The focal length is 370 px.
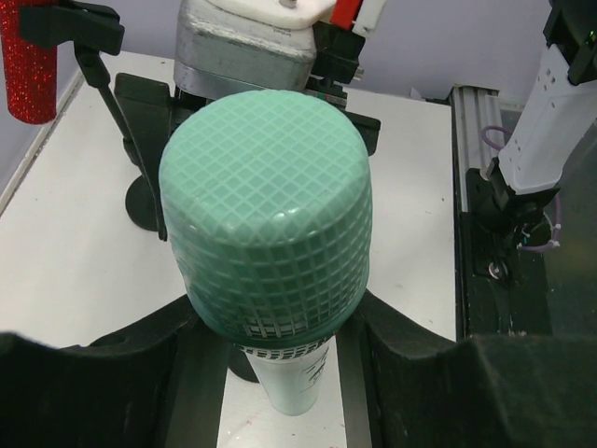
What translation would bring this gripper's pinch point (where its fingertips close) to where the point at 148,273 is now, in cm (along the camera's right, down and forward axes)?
(-21.5, 4.7, 38.0)

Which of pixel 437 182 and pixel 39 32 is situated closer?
pixel 39 32

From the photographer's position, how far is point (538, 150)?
0.392 m

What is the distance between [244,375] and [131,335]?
16.92 inches

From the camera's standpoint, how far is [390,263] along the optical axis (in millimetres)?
560

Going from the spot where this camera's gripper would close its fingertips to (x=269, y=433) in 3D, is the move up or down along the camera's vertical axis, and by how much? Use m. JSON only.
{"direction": "down", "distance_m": 0.236}

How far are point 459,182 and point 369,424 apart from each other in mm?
634

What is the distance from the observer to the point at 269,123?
6.9cm

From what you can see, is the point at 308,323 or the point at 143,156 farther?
the point at 143,156

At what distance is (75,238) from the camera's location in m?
0.546

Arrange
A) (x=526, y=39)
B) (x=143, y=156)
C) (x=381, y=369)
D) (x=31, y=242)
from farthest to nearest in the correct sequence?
(x=526, y=39), (x=31, y=242), (x=143, y=156), (x=381, y=369)

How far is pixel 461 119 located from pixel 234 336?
2.409ft

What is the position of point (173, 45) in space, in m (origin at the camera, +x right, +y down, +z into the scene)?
(-0.261, -0.373, 0.738)

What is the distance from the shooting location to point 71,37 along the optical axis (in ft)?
1.018

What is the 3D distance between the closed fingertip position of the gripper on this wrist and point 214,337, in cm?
4.7

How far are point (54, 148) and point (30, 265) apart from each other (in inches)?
8.33

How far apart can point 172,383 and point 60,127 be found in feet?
2.353

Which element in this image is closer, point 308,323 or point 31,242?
point 308,323

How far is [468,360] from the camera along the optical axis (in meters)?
0.037

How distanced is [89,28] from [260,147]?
13.40 inches

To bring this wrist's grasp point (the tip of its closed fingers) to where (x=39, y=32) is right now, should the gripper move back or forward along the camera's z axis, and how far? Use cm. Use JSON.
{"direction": "forward", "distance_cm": 14.3}

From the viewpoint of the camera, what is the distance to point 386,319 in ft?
0.292

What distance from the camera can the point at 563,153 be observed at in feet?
1.296

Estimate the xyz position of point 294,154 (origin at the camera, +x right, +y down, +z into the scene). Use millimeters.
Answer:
(-1, -13, 65)

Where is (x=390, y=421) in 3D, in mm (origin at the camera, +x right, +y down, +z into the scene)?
(16, 34, 63)

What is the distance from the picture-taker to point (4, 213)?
55.8 centimetres

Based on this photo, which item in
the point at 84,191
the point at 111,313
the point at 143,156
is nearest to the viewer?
the point at 143,156
